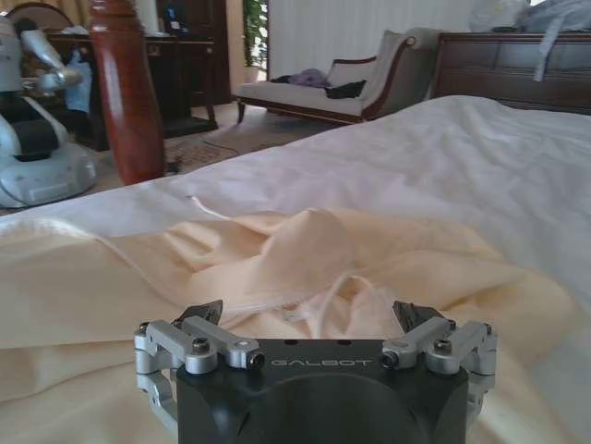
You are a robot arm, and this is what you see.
Prompt: What's the range from the camera to the point at (144,198)?
Response: 461 millimeters

Prompt: At what distance from the camera does the clothes at (305,254) appear?
Response: 257 millimeters

Prompt: Who's farther from the camera here, the point at (223,145) or the point at (379,231)?
Response: The point at (223,145)

Prompt: hey which is further back, the point at (307,30) or the point at (211,290)
Response: The point at (307,30)

Prompt: Find the distance between the point at (41,177) and the camera.
Response: 1811 millimeters

Prompt: The point at (382,183) is how far from the camera?
Response: 500 millimeters

Prompt: Please compute the straight-line distance between the point at (307,30) and the clothes at (305,254).
Response: 4087 millimeters

